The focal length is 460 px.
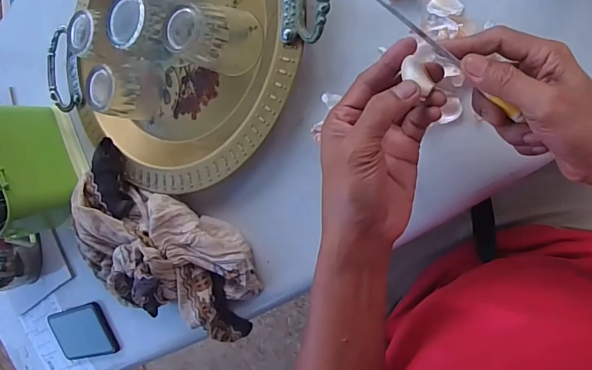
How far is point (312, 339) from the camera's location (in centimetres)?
36.4

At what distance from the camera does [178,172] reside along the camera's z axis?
0.473 metres

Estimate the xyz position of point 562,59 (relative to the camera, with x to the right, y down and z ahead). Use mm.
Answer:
(171, -80, 252)

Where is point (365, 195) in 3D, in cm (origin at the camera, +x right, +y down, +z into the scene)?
(4.7, 0.7, 30.7)

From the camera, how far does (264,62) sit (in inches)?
17.52

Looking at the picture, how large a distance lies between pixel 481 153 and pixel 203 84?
292mm

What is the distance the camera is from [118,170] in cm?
50.3

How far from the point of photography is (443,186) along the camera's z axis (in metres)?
0.393

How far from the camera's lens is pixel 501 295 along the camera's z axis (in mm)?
348

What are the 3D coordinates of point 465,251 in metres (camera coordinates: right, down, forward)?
(0.185, 0.077, 0.483)

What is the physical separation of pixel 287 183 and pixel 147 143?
18.2 cm

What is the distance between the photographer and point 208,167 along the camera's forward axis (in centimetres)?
45.6

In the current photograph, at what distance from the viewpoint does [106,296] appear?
62.0cm

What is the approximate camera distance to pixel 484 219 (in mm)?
456
